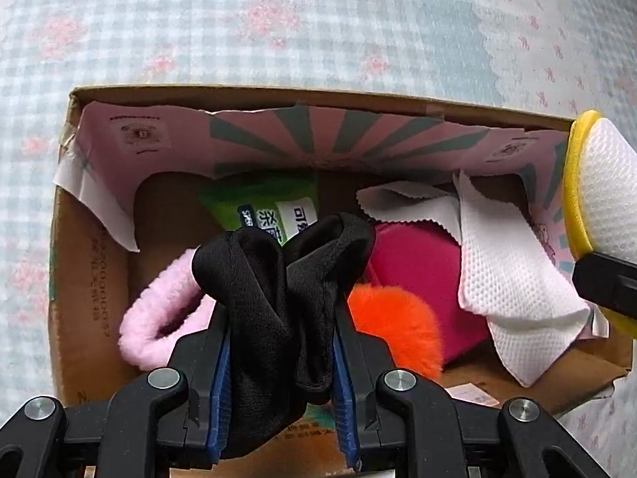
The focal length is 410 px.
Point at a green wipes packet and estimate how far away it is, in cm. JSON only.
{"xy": [273, 203], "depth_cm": 23.2}
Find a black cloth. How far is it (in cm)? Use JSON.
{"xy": [280, 297], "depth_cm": 9.4}
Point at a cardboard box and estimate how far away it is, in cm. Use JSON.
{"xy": [98, 275], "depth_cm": 18.8}
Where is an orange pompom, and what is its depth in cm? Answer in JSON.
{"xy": [391, 315], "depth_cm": 19.6}
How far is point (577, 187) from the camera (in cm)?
13.0
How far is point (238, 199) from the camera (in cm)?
23.0
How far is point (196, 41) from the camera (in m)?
0.29
